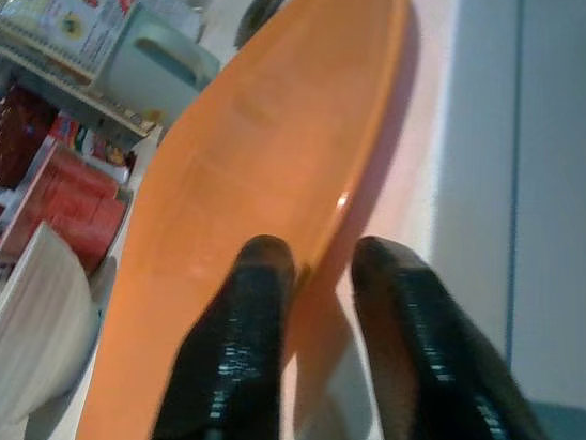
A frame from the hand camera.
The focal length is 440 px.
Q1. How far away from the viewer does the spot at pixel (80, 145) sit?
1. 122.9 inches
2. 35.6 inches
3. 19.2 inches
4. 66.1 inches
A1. 3

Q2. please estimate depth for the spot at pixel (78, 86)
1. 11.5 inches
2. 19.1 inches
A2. 2

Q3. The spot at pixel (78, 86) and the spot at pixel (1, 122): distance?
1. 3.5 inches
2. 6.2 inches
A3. 1

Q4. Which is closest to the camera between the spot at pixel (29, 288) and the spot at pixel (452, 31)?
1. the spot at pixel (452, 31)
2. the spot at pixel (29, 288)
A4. 1

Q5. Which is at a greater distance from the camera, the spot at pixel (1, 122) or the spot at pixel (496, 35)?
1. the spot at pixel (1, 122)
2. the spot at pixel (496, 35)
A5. 1

